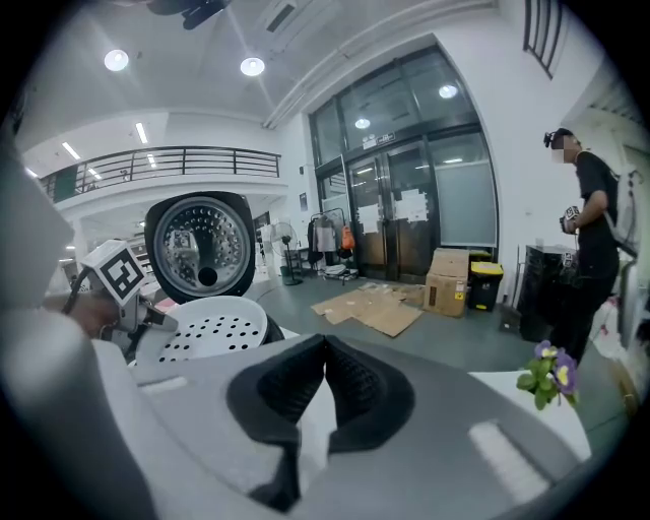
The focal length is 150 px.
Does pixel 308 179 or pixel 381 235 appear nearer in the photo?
pixel 381 235

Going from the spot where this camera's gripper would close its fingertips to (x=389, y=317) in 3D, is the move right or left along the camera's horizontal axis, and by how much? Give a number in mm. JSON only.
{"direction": "right", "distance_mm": 771}

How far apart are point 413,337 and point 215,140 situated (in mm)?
5601

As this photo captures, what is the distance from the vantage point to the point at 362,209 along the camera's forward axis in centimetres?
302.3

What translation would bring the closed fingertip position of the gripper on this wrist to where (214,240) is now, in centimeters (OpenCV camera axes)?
(-25.4, -10.3, 20.4)

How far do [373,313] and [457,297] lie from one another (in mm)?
1028

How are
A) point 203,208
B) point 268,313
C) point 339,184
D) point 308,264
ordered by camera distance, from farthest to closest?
point 308,264
point 339,184
point 268,313
point 203,208

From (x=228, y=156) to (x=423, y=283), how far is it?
17.492 ft

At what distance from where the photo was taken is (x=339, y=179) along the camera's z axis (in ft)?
10.815

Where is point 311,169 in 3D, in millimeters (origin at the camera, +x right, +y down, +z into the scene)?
(-397, -2352, 3541)

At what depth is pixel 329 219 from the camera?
132.13 inches

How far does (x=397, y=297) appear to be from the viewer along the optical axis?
2.209m

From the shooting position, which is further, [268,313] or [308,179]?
[308,179]

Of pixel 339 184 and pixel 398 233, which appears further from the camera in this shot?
pixel 339 184

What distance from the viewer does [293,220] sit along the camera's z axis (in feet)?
14.140

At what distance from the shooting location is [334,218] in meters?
3.355

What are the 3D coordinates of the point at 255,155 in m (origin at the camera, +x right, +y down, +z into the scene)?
(-2.033, -3.013, 3.630)

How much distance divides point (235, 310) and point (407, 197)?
284.1 centimetres

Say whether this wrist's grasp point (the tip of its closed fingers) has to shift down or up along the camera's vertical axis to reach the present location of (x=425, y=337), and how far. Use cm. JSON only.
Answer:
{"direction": "down", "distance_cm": 70.1}

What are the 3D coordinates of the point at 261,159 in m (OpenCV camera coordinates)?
(-1.900, -2.959, 3.786)

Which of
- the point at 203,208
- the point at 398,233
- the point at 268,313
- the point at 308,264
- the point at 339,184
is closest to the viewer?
the point at 203,208

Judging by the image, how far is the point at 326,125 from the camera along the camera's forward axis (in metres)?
3.181

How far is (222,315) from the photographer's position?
0.288 meters

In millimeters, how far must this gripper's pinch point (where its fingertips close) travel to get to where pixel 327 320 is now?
1908

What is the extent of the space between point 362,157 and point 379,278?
2.500 metres

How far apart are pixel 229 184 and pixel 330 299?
3487mm

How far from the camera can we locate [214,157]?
2.910m
